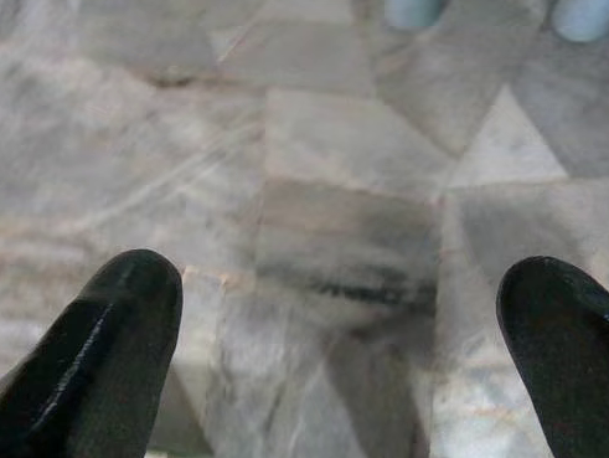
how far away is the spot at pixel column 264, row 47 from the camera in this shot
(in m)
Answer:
~0.857 m
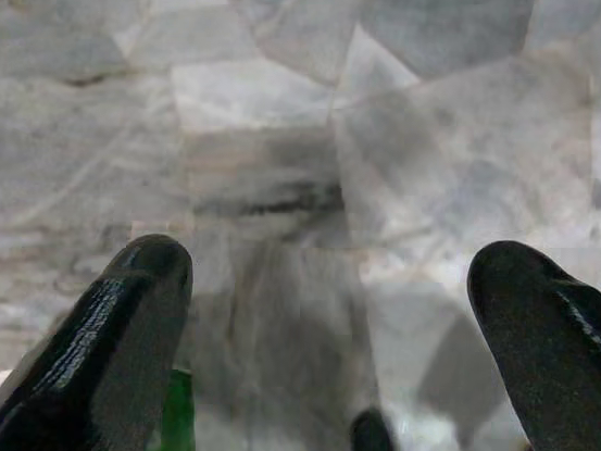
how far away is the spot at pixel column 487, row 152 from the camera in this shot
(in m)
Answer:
~0.776 m
